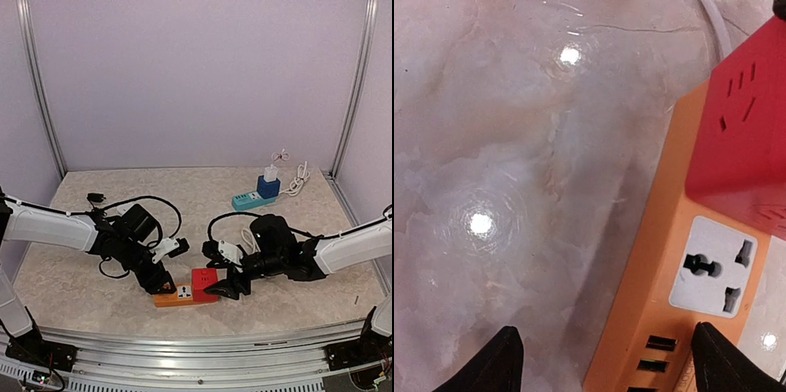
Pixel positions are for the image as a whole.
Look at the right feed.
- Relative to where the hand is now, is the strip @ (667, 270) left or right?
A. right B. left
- A
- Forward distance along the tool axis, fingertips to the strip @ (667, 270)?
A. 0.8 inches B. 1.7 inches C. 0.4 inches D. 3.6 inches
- C
